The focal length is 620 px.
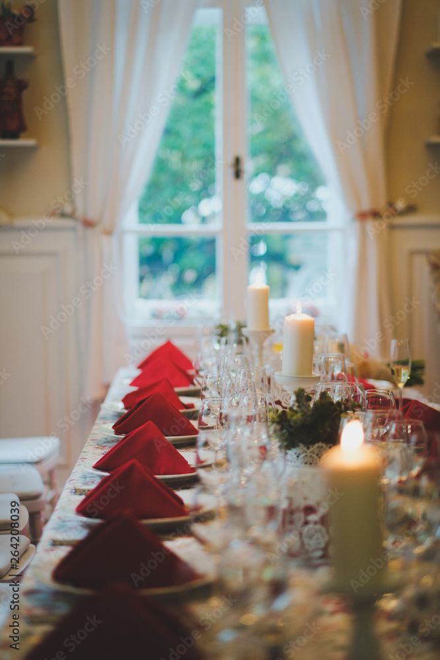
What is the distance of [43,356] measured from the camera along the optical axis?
133 inches

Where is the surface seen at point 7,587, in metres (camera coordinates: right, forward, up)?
(-0.44, 1.27, -0.53)

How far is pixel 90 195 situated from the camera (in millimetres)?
3254

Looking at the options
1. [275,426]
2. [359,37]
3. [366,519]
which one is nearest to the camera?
[366,519]

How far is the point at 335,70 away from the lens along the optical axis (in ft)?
10.7

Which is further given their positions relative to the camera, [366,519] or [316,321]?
[316,321]

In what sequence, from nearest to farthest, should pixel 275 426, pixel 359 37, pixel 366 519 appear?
1. pixel 366 519
2. pixel 275 426
3. pixel 359 37

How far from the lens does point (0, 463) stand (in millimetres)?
2264

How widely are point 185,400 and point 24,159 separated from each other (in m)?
2.16

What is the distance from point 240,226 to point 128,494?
277 centimetres

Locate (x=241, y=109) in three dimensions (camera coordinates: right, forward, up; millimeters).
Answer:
(121, 3441, 1220)

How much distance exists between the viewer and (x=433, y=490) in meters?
0.70

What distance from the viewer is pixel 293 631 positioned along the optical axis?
61cm

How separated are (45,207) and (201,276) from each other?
95cm

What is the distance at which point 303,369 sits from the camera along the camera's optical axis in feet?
4.15

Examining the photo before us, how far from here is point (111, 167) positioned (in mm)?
3258

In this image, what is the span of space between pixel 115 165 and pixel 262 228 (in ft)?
2.94

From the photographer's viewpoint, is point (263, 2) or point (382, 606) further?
point (263, 2)

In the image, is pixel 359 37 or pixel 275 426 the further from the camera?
pixel 359 37

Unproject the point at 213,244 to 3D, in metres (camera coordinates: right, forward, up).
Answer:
(-0.04, 3.59, 0.49)

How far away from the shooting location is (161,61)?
3246 mm

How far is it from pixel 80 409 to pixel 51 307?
571 millimetres

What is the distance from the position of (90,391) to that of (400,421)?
2511mm
